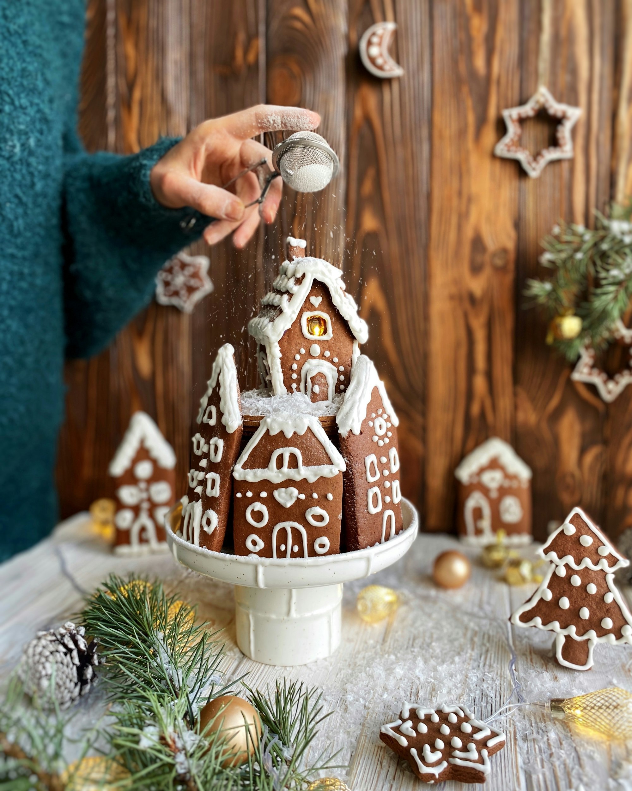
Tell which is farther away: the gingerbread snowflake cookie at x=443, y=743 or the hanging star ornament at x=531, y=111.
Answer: The hanging star ornament
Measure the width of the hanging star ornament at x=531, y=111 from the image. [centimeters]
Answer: About 8.1 cm
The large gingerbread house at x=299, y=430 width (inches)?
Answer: About 5.8 in
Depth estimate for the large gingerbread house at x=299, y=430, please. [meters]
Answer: About 0.683 m
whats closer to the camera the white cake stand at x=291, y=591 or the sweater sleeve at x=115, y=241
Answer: The white cake stand
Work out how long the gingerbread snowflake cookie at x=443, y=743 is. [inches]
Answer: About 3.2 in
